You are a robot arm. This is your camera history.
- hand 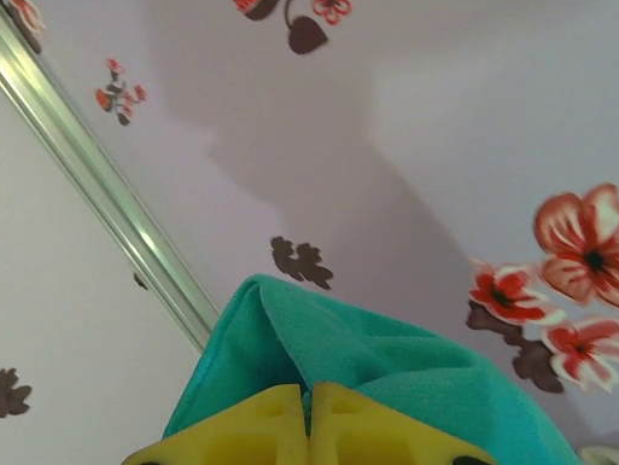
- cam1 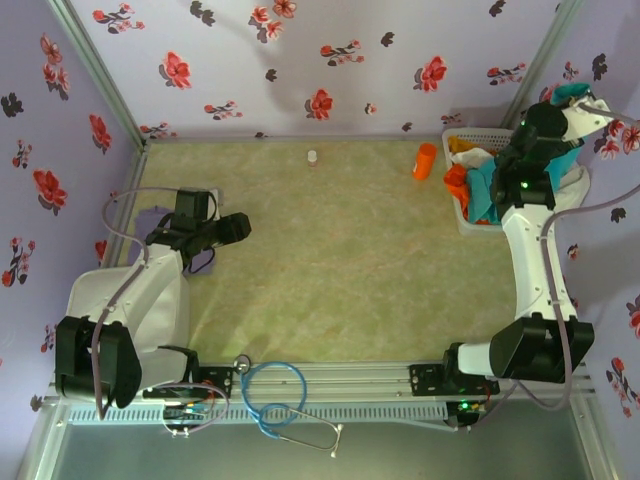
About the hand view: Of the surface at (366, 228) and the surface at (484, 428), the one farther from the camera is the surface at (366, 228).
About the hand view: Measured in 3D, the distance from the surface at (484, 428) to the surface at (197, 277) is 40.0 centimetres.
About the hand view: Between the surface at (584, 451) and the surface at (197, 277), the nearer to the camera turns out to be the surface at (584, 451).
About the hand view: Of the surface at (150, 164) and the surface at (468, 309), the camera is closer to the surface at (468, 309).
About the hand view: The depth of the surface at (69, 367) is 42.5 centimetres.
